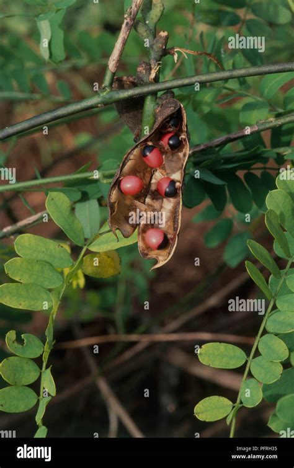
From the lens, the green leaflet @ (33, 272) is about 22.8 centimetres away.
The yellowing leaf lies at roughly 23.9 centimetres from the camera.
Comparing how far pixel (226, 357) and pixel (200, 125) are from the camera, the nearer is pixel (226, 357).
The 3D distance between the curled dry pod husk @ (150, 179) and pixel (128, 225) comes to 1.4 centimetres.
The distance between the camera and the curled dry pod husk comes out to 23.3 centimetres.
